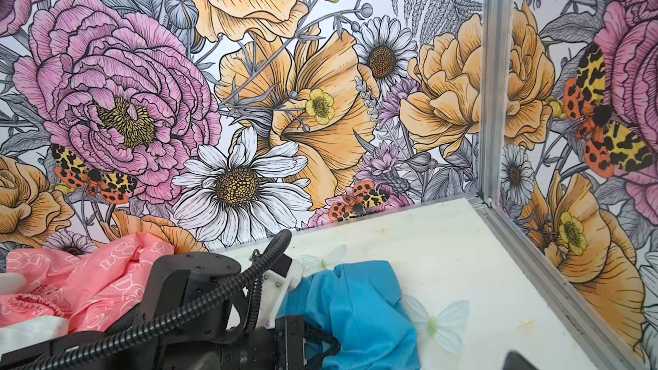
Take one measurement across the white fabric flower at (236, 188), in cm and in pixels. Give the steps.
True size: about 33.0 cm
Edge pixels: (174, 212), (307, 163)
Apparent size = sqrt((307 - 174)^2 + (212 - 163)^2) = 142 px
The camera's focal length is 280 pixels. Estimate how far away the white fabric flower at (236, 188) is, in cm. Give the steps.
Distance from the camera = focal length * true size / apparent size = 280 * 33.0 / 142 = 65.1 cm
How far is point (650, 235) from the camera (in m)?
0.32
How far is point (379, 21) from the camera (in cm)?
50.8
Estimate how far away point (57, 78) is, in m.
0.51
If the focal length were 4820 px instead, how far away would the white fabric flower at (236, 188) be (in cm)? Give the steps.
Distance from the camera = focal length * true size / apparent size = 4820 * 33.0 / 142 = 1120.1 cm
